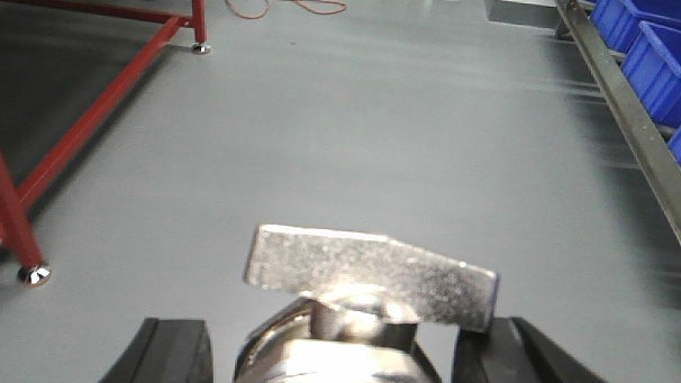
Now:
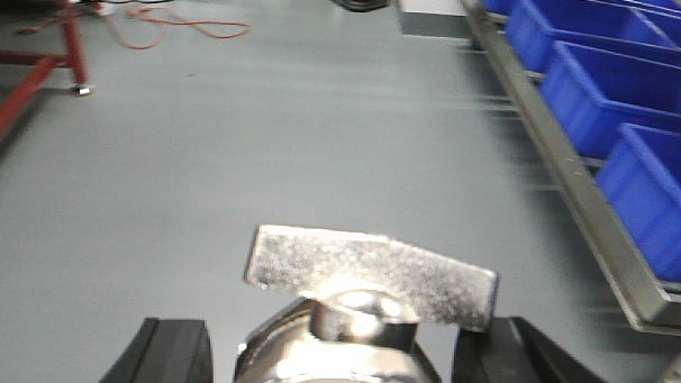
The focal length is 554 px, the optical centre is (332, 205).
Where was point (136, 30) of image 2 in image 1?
[246, 3]
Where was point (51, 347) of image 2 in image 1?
[174, 245]
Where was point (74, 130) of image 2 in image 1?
[193, 82]
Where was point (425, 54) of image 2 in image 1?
[511, 39]
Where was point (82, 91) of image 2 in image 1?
[202, 49]
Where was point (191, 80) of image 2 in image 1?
[293, 48]
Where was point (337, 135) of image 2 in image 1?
[422, 103]
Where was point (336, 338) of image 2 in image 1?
moved
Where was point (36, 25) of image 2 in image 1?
out of view
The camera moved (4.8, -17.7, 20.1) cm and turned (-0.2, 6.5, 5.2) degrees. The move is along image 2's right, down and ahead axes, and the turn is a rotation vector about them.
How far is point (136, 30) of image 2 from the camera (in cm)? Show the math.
Same point in image 1: (246, 3)
Lens distortion: small
Corrected for the turn = (246, 3) rotated by (0.2, -6.5, -5.2) degrees = (161, 7)
Disparity in x = 161 - 136 = 25 px
Pixels from centre = 161 - 332 = -171 px
Depth = (focal length * move right - pixels from centre * move ahead) / disparity = (554 * 4.8 - (-171) * 20.1) / 25 = (2659.2 - (-3437.1)) / 25 = 6096.3 / 25 = 243.9 cm
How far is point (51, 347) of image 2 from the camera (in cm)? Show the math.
Same point in image 1: (174, 245)
Lens distortion: small
Corrected for the turn = (174, 245) rotated by (0.2, -6.5, -5.2) degrees = (108, 262)
Disparity in y = 262 - 347 = -85 px
Pixels from centre = 262 - 205 = 57 px
Depth = (focal length * move down - pixels from centre * move ahead) / disparity = (554 * (-17.7) - 57 * 20.1) / (-85) = (-9805.8 - 1145.7) / (-85) = -10951.5 / (-85) = 128.8 cm
